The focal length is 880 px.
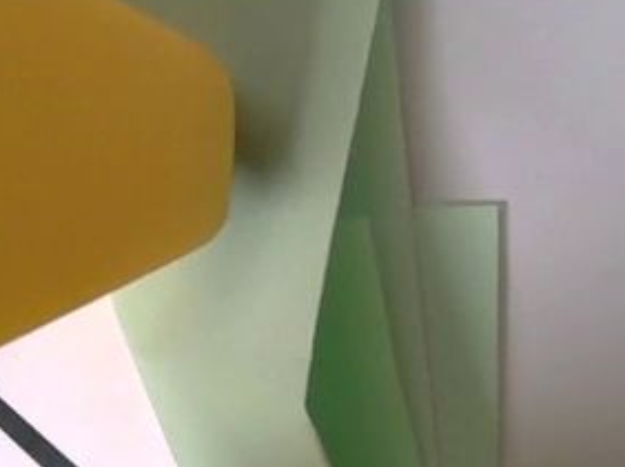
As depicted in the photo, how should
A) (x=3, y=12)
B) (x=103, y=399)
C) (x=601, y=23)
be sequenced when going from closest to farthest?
1. (x=3, y=12)
2. (x=601, y=23)
3. (x=103, y=399)

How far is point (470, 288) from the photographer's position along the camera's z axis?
0.080 meters

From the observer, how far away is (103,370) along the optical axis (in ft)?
0.336

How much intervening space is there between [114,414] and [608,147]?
0.202ft

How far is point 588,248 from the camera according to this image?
2.98 inches

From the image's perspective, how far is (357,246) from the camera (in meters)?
0.085

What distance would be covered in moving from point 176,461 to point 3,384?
30 mm

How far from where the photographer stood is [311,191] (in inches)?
3.41

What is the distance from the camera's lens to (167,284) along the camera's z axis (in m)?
0.095

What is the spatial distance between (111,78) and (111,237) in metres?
0.011

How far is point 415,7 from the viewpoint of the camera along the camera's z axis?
0.082 metres

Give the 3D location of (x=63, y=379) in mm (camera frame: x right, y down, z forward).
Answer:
(-31, 18, 106)

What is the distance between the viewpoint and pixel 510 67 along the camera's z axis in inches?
3.07

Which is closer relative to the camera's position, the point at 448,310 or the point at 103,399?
the point at 448,310

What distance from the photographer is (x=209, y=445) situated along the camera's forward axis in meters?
0.094

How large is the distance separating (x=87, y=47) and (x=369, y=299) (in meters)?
0.039

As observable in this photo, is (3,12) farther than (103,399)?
No

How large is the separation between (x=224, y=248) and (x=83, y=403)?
0.099 feet

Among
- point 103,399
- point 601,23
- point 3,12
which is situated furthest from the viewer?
point 103,399

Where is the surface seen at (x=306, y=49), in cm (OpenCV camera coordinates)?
(-0.1, -1.8, 8.6)

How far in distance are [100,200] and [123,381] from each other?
46 mm

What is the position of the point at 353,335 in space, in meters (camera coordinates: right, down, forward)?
(0.004, 0.010, 0.086)
